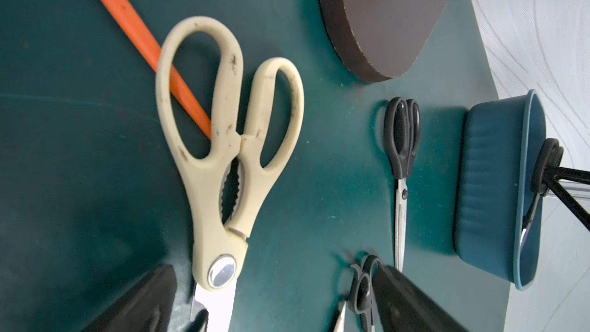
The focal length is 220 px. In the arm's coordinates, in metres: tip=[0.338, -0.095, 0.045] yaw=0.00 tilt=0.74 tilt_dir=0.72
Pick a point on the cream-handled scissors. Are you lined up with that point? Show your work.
Cream-handled scissors: pixel (219, 248)
Going straight down, the gripper lands at: (249, 257)
Offset right in the image ≈ -0.017 m
Offset up in the image ≈ 0.009 m
Image right, in the arm's axes = (cos(yaw), sin(yaw)) = (cos(0.00), sin(0.00)) = (1.000, 0.000)
Image up, in the arm's axes = (-sin(yaw), cos(yaw)) = (0.000, 1.000)
Move = offset right × image right + offset up × image up = -0.017 × (1.000, 0.000) + 0.009 × (0.000, 1.000) = (-0.017, 0.009) m
New position = tip + move = (0.338, -0.095) + (-0.017, 0.009) = (0.321, -0.086) m
Length of the move = √((-0.017)² + 0.009²) = 0.019 m
Lined up (within 0.02 m)? 0.019 < 0.02, so yes
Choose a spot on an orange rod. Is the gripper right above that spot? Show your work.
Orange rod: pixel (193, 106)
Going straight down, the gripper lands at: (249, 257)
Offset right in the image ≈ -0.027 m
Offset up in the image ≈ 0.073 m
Image right, in the arm's axes = (cos(yaw), sin(yaw)) = (cos(0.00), sin(0.00)) = (1.000, 0.000)
Image up, in the arm's axes = (-sin(yaw), cos(yaw)) = (0.000, 1.000)
Move = offset right × image right + offset up × image up = -0.027 × (1.000, 0.000) + 0.073 × (0.000, 1.000) = (-0.027, 0.073) m
New position = tip + move = (0.338, -0.095) + (-0.027, 0.073) = (0.311, -0.022) m
Length of the move = √((-0.027)² + 0.073²) = 0.078 m
Lined up (within 0.02 m)? 0.078 ≥ 0.02, so no
